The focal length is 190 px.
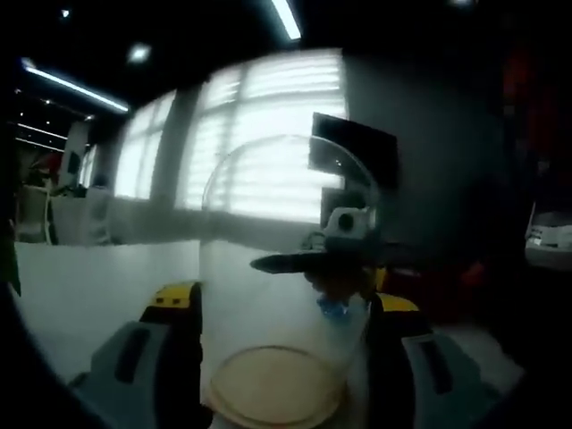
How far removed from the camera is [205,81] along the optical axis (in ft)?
6.839

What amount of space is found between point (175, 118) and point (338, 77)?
7.291 feet

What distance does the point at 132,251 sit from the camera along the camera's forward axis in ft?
1.771

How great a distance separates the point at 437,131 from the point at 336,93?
98.6cm

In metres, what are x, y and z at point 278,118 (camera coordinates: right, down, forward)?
(-0.114, -0.862, 1.672)

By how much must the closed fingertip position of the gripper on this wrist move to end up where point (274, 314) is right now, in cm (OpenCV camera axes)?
(-3.1, 17.7, 23.5)

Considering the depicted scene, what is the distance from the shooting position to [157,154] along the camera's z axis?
83.85 inches

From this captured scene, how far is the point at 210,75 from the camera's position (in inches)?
81.67

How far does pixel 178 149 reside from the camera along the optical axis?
2.004m

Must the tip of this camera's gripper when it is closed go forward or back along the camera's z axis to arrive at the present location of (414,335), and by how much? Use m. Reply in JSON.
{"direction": "back", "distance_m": 0.071}

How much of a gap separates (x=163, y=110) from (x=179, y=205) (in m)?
1.837

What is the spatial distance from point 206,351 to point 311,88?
201.7 centimetres

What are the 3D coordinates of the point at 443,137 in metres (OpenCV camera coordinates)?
(1.272, -0.588, 1.094)

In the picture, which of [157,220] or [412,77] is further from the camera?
[157,220]

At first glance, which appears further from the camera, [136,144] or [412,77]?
[136,144]

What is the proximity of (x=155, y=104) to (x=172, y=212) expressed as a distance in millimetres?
2335

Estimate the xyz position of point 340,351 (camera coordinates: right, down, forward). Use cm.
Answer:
(8.2, 23.3, 23.3)

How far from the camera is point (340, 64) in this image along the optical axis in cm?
151.8

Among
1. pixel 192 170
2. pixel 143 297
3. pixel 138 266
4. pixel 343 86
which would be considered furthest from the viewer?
pixel 192 170

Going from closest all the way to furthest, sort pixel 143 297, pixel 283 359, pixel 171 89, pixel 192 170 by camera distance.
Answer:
pixel 283 359
pixel 143 297
pixel 192 170
pixel 171 89

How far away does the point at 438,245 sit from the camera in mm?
1058

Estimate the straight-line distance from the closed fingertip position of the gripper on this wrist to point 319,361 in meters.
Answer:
0.189

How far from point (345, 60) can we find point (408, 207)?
163.7 cm

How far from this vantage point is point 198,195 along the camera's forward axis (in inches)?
71.44

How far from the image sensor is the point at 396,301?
86mm

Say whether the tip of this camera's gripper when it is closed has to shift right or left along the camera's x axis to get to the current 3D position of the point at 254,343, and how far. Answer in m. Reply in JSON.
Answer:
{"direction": "left", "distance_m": 0.055}

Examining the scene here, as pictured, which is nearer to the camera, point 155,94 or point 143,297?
point 143,297
